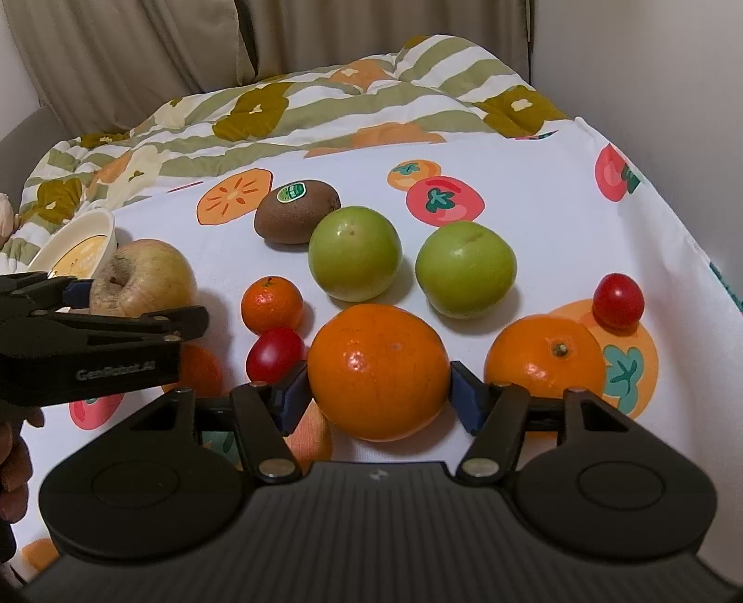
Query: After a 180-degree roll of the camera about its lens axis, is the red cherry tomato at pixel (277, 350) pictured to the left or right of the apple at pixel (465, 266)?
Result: Right.
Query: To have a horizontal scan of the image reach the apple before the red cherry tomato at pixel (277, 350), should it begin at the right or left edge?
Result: Right.
